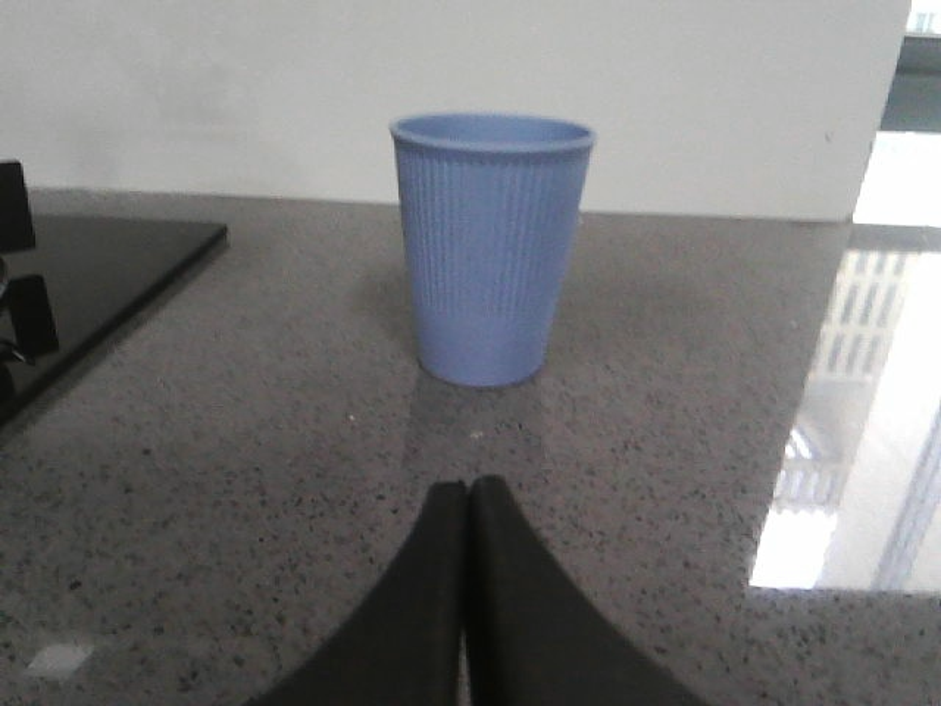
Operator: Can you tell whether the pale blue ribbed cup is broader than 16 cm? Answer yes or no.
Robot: no
